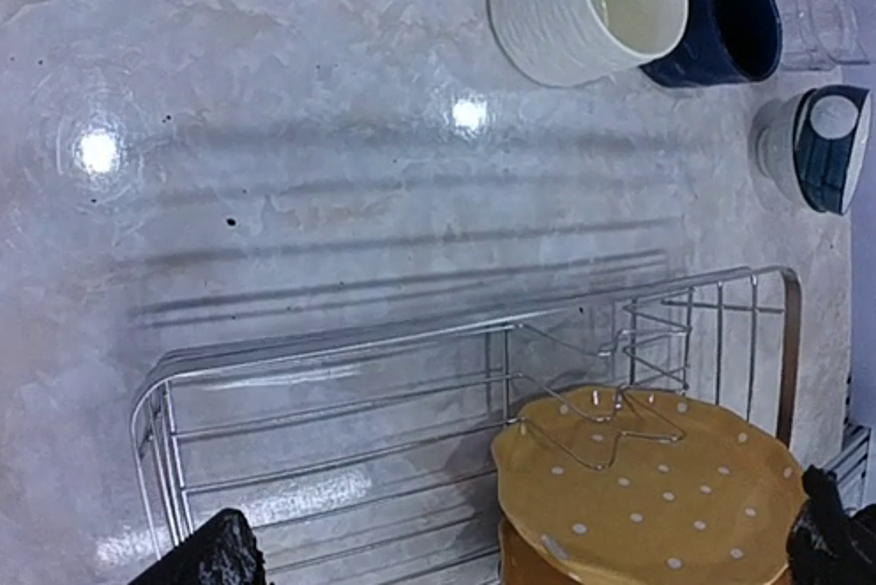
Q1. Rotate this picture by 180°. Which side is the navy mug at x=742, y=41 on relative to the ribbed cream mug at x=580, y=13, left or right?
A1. left

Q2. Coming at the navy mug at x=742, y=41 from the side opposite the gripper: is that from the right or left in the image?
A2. right

